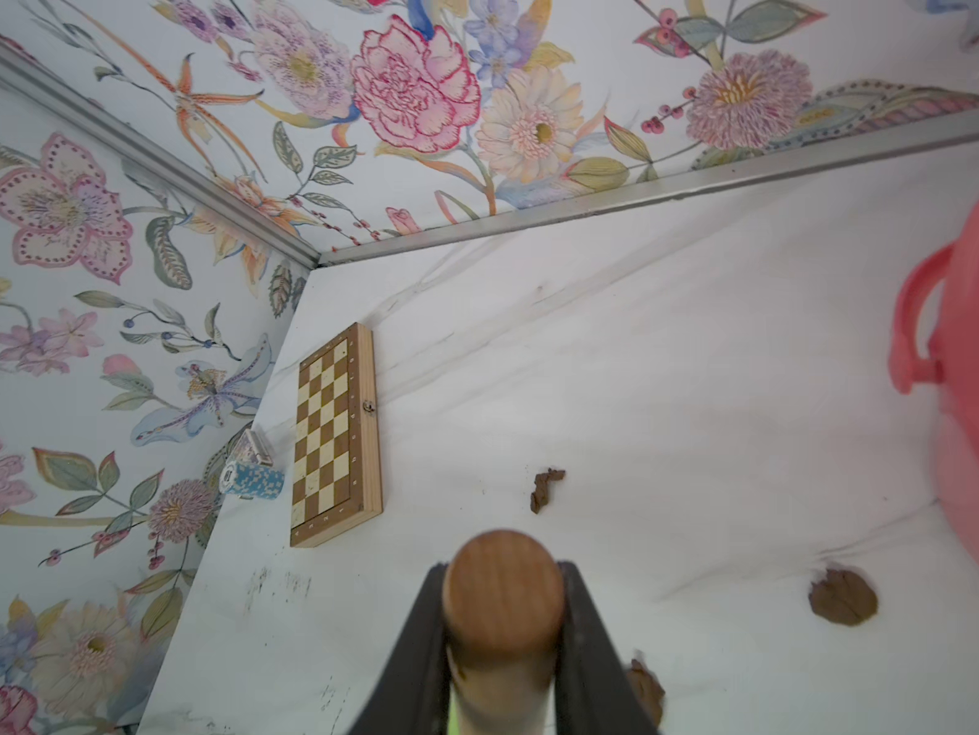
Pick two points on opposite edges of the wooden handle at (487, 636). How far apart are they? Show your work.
Real size ≈ 1.8 cm
Edges: (448, 636), (558, 636)
Size in the image = 558 - 448 = 110 px
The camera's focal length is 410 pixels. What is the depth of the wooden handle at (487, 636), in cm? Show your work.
Distance from the camera = focal length * real size / size in the image = 410 * 1.8 / 110 = 6.7 cm
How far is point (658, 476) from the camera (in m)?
0.316
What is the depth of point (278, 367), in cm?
70.4
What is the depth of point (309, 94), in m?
0.459
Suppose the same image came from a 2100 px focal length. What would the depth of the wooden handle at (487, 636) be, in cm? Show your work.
Distance from the camera = focal length * real size / size in the image = 2100 * 1.8 / 110 = 34.4 cm
